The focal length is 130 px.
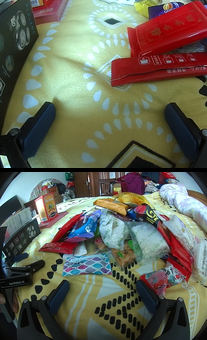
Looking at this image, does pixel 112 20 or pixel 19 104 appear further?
pixel 112 20

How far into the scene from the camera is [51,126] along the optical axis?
105 millimetres

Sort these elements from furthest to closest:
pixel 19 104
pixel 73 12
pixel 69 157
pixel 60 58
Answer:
pixel 73 12 > pixel 60 58 > pixel 19 104 > pixel 69 157

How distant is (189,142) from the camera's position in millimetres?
66

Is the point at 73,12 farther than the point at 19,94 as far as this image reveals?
Yes

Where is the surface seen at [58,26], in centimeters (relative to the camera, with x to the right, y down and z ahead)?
(-7.4, -9.1, 18.7)

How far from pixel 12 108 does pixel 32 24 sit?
0.12 meters

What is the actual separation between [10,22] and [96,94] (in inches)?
4.91

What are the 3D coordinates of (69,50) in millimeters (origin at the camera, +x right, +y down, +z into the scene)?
(-41, -39, 150)

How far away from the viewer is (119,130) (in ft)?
0.33

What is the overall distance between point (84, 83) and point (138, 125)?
0.06 meters

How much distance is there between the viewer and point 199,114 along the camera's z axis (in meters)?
0.10

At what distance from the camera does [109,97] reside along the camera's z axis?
0.12 meters

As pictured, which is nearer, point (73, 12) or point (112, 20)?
point (112, 20)

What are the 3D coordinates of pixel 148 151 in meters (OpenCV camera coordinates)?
(0.035, 0.055, 0.089)

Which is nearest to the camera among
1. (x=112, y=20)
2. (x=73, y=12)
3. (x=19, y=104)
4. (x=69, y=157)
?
(x=69, y=157)

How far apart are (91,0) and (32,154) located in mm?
292

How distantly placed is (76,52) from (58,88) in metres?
0.05

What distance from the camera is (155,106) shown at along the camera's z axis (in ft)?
0.36

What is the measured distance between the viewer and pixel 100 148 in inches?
3.68

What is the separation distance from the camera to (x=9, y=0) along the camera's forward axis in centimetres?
11.4

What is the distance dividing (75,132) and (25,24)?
0.481ft

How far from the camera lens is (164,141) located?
0.302 ft
